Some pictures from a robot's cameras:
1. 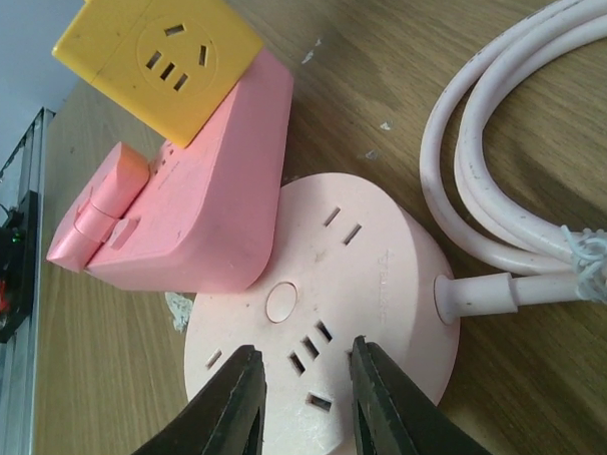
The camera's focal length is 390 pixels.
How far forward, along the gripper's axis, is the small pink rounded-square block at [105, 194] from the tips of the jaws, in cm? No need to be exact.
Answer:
11 cm
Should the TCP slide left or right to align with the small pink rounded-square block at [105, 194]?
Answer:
left
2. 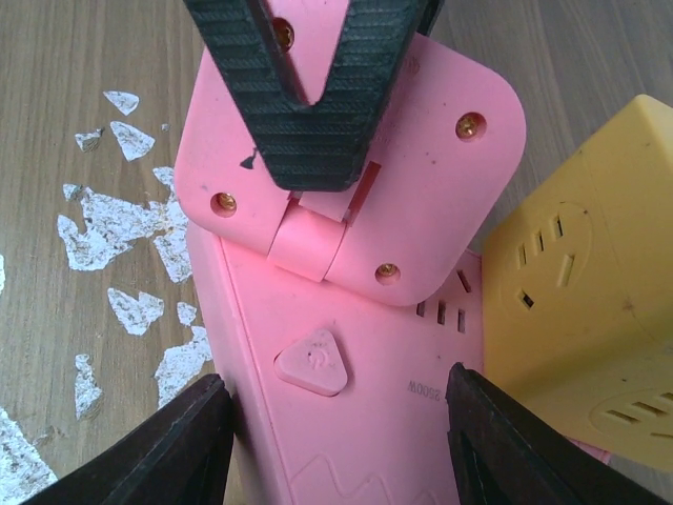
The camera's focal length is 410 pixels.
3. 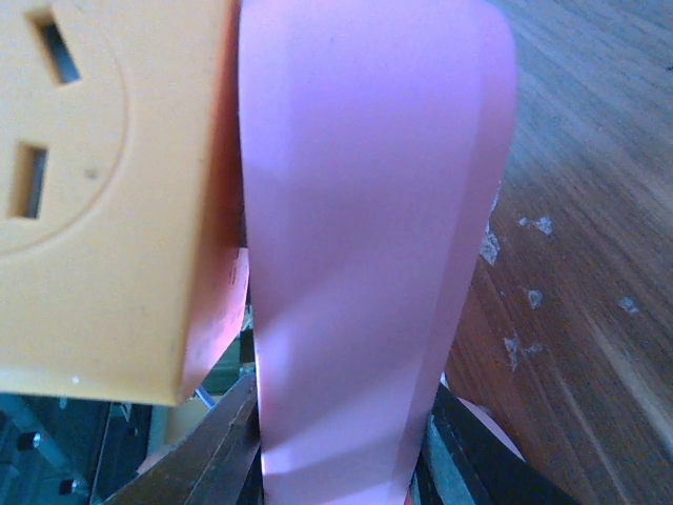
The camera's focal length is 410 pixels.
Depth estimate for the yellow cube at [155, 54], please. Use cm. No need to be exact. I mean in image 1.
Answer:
15 cm
